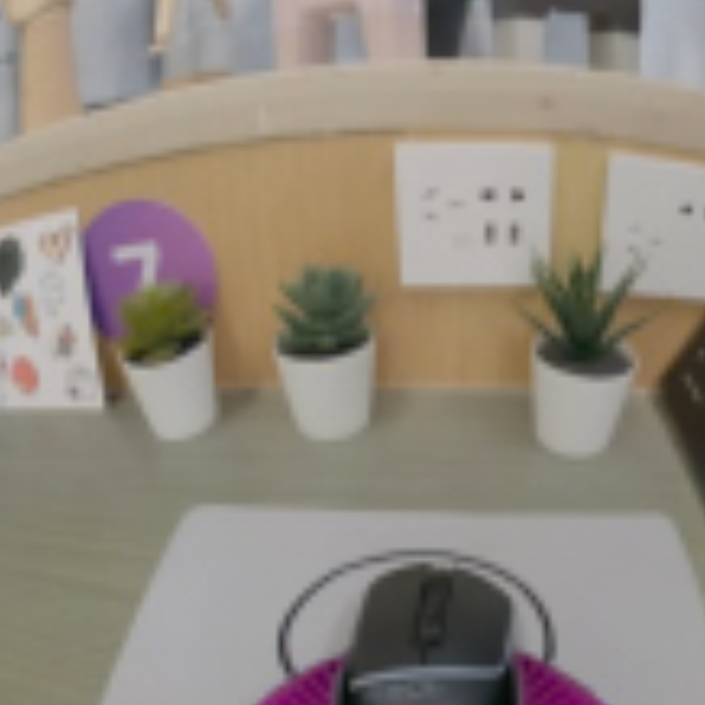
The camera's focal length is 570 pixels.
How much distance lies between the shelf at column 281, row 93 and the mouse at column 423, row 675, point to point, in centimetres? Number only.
29.2
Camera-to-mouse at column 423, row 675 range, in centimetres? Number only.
11.4
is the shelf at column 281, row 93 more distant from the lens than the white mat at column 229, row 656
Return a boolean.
True
